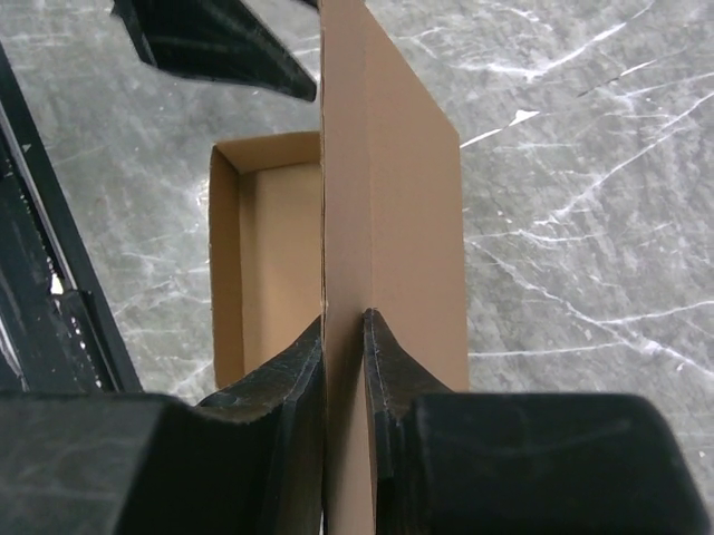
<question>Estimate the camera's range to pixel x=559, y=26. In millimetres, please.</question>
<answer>Roughly 394 millimetres from the viewpoint.</answer>
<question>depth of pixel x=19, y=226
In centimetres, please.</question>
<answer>Estimated at 40.6 centimetres.</answer>
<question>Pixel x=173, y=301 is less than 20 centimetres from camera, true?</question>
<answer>No.</answer>
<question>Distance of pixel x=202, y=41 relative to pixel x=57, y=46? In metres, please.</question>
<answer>That's roughly 0.310 metres.</answer>
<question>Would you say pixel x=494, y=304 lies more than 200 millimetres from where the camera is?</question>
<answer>Yes.</answer>
